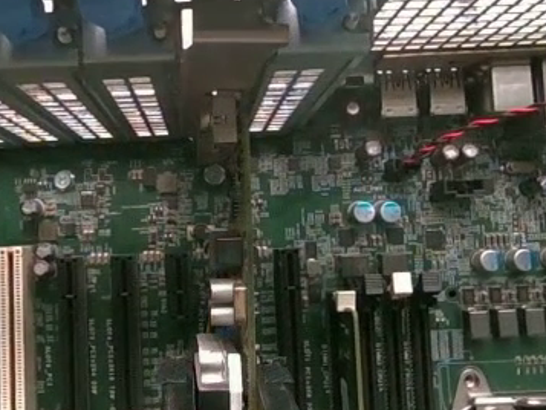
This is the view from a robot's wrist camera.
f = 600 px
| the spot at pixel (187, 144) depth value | 9.2 inches. |
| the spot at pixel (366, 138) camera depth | 9.5 inches. |
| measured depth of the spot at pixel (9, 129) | 7.4 inches. |
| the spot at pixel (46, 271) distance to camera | 8.5 inches. |
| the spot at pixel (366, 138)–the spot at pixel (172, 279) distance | 3.7 inches. |
